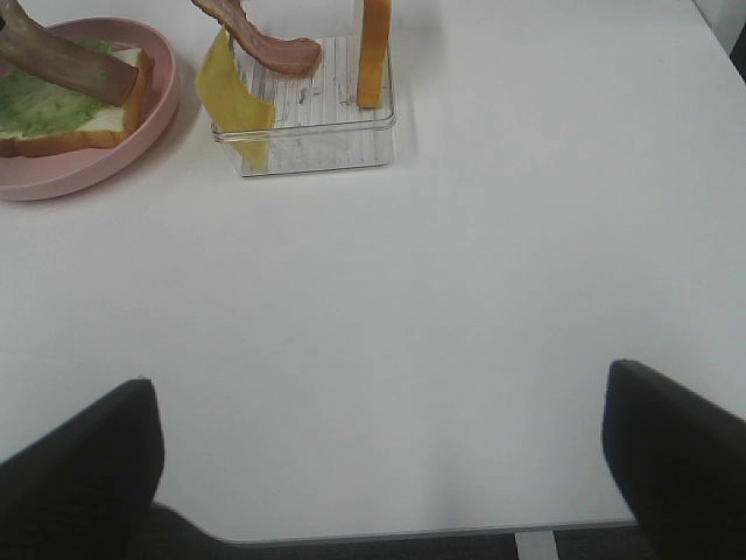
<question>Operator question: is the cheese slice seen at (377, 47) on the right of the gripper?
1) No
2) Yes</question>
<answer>2</answer>
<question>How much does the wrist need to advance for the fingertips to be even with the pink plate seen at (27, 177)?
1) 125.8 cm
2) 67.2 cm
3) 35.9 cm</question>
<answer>3</answer>
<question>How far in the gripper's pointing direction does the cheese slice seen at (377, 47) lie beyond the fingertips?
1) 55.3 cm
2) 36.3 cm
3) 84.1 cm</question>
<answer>2</answer>
